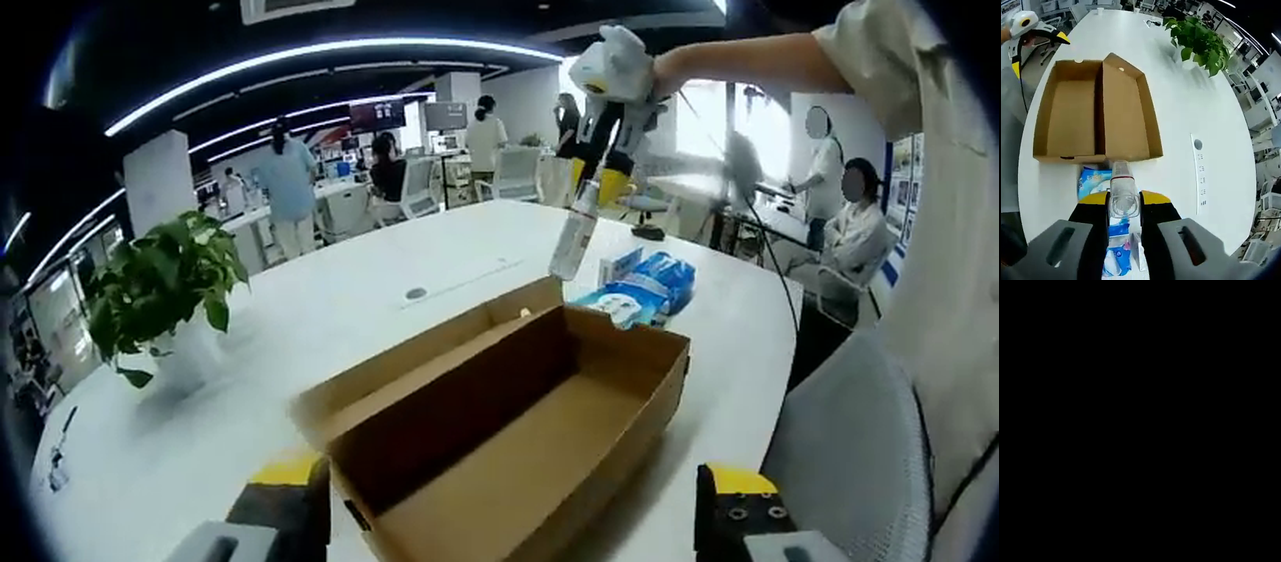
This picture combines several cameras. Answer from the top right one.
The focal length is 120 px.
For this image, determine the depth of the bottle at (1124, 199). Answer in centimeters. Approx. 9.9 centimeters.
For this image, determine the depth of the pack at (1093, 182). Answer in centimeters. Approx. 24.7 centimeters.
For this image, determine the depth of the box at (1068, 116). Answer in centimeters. Approx. 31.0 centimeters.
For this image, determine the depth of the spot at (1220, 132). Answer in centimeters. Approx. 47.8 centimeters.
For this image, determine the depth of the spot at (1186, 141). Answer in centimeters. Approx. 40.2 centimeters.
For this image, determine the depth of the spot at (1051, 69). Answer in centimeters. Approx. 34.3 centimeters.
